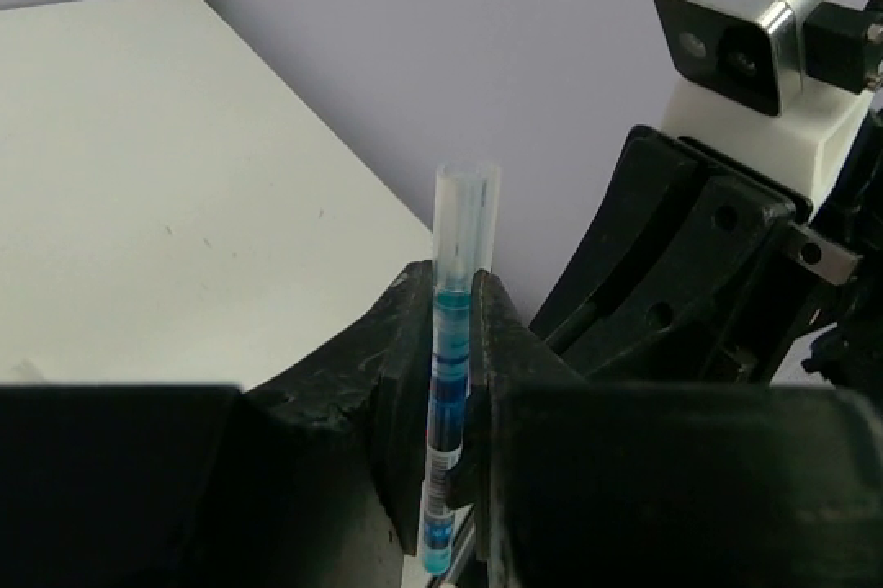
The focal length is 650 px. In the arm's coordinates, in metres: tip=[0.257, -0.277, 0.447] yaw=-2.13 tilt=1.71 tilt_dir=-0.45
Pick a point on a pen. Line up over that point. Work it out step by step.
Pen: at (458, 224)
Where the gripper would land: (451, 284)
Gap right in the picture ≈ -0.008 m
Gap up in the picture ≈ 0.002 m
Picture right, in the arm's axes = (cos(yaw), sin(yaw)) = (cos(-2.13), sin(-2.13)) = (-0.531, -0.848)
Picture up, in the arm's axes = (-sin(yaw), cos(yaw)) = (0.848, -0.531)
Move = gap right × picture right + gap up × picture up = -0.008 × (-0.531, -0.848) + 0.002 × (0.848, -0.531) = (0.006, 0.006) m
Goal = tip + move = (0.257, -0.277) + (0.006, 0.006) = (0.263, -0.271) m
Length of the move = √(0.006² + 0.006²) = 0.008 m
Lined up before the move (within 0.02 m)? 0.008 < 0.02, so yes
